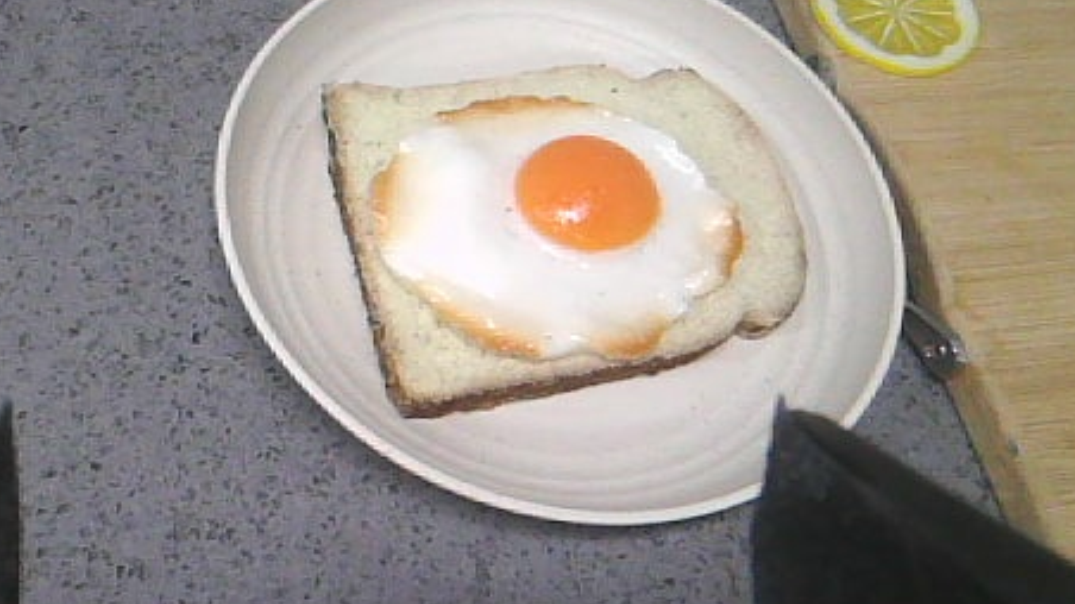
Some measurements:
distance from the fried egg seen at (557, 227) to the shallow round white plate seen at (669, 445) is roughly 6.7 cm
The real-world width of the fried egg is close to 8.9 cm.
